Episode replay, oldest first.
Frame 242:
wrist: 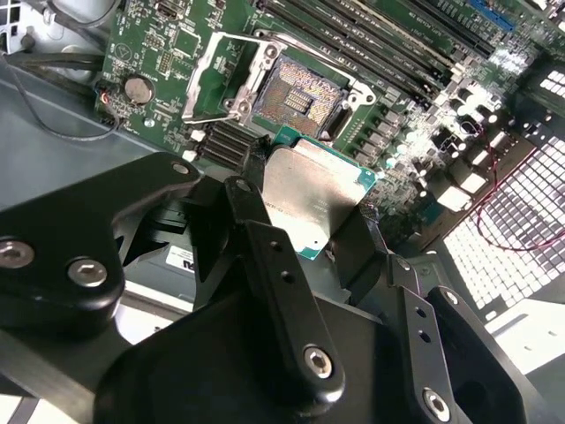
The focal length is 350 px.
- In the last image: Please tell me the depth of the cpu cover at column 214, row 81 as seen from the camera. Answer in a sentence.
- The camera is separated from the cpu cover at column 214, row 81 by 10.5 in.
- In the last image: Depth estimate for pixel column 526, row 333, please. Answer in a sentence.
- The estimated depth of pixel column 526, row 333 from the camera is 18.4 in.
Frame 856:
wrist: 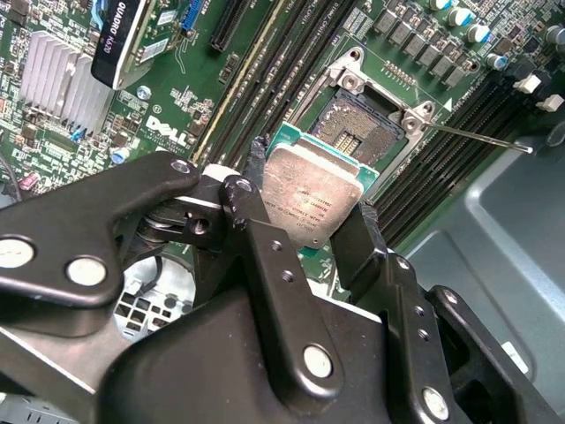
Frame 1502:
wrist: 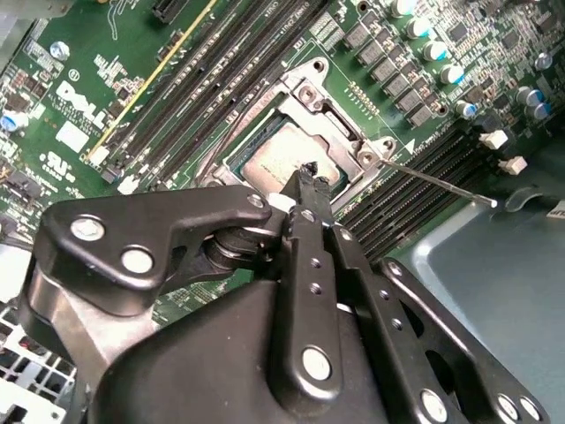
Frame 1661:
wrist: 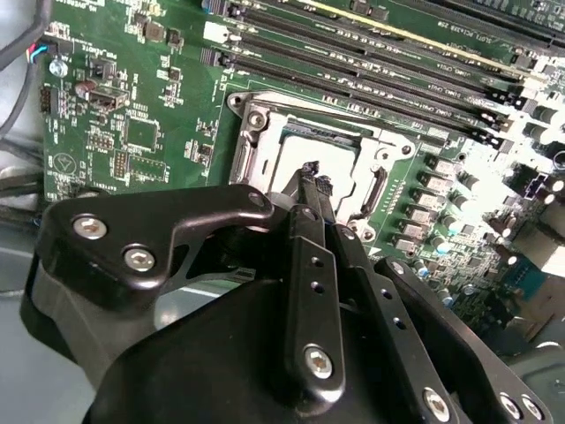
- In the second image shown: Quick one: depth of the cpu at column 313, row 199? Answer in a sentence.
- The image puts the cpu at column 313, row 199 at a depth of 5.7 in.
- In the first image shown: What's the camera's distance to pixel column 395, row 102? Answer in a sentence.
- The scene depth at pixel column 395, row 102 is 10.6 in.
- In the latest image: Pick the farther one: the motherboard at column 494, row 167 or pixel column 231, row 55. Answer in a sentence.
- Between the motherboard at column 494, row 167 and pixel column 231, row 55, the object deeper in the scene is the motherboard at column 494, row 167.
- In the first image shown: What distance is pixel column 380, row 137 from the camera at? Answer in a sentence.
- In camera coordinates, pixel column 380, row 137 has a depth of 11.1 in.
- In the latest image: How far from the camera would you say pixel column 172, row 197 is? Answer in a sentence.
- From the lens, pixel column 172, row 197 is about 3.7 in away.
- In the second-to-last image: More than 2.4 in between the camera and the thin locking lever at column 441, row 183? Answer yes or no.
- Yes.
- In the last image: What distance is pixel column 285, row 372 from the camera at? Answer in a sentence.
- The depth of pixel column 285, row 372 is 2.4 in.
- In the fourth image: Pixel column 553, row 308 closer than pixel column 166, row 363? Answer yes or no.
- No.
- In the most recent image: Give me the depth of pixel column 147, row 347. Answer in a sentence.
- From where the picture was taken, pixel column 147, row 347 is about 2.4 in away.
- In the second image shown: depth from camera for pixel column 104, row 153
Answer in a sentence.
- The distance from the camera to pixel column 104, row 153 is 8.9 in.
